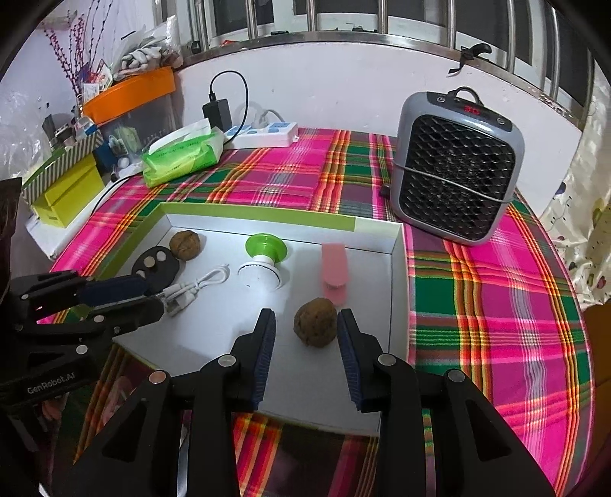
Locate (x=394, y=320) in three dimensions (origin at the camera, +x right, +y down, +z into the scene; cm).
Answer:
(6.0, 4.3, 14.4)

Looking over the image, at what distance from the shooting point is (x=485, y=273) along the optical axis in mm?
172

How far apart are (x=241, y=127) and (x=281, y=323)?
0.375m

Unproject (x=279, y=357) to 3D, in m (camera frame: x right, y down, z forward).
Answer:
(-0.016, 0.065, 0.142)

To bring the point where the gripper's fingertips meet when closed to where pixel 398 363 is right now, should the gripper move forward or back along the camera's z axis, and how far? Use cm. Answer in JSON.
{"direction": "back", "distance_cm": 5.6}

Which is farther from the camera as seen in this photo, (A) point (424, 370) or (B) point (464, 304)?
(B) point (464, 304)

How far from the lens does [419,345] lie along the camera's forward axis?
140 mm

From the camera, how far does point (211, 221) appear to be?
0.708 feet

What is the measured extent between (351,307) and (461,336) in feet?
0.293

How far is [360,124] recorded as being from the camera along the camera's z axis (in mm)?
428

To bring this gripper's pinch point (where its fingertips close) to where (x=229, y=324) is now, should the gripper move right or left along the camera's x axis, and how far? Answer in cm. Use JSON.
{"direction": "left", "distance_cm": 5.5}

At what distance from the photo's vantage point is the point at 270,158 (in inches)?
13.24

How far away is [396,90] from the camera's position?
0.348 meters

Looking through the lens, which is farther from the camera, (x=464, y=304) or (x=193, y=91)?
(x=193, y=91)

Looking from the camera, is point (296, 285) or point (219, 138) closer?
point (296, 285)

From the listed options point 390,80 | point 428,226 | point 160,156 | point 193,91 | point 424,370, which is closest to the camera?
point 424,370

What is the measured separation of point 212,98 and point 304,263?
1.283 feet

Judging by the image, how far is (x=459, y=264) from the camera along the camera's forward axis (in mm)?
181

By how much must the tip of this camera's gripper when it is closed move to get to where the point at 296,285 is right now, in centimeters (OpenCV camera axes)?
(-0.7, -1.4, 4.9)

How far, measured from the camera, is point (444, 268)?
18.1 cm

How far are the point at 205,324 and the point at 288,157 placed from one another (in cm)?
27.1

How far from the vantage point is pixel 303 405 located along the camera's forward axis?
120 mm

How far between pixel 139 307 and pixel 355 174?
11.07 inches

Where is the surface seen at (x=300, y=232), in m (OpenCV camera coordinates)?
(-0.003, -0.020, 0.199)

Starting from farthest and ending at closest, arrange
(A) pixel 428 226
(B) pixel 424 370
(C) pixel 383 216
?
1. (C) pixel 383 216
2. (A) pixel 428 226
3. (B) pixel 424 370

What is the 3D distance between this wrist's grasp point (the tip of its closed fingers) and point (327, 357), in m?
0.033

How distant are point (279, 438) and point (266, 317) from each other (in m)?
0.078
